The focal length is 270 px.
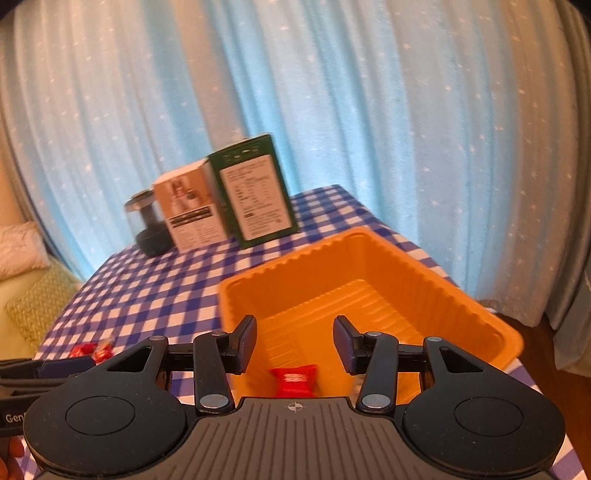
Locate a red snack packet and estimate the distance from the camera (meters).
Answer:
(296,380), 0.234 meters

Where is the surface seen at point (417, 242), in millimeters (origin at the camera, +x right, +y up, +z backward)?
(422, 44, -879)

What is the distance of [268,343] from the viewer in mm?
324

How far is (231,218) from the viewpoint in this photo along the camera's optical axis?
0.526m

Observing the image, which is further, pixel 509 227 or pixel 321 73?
pixel 509 227

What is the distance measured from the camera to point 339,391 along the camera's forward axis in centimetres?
24.3

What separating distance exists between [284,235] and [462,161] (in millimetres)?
581

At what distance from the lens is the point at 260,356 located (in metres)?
0.277

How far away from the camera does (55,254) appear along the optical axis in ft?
3.832

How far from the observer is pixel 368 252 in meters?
0.356

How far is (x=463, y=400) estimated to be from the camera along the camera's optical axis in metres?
0.051

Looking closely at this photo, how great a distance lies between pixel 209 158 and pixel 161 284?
270mm

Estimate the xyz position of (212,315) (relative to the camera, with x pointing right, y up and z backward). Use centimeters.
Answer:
(-12.3, -9.0, -40.1)

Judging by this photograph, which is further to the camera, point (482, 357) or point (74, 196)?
point (74, 196)

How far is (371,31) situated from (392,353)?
2.664ft

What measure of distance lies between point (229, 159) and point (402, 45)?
57.6 centimetres

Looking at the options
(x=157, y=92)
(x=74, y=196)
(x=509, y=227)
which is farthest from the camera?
(x=74, y=196)

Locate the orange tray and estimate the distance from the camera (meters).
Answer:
[402, 266], 0.290 meters

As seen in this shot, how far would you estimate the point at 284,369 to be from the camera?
25.3cm
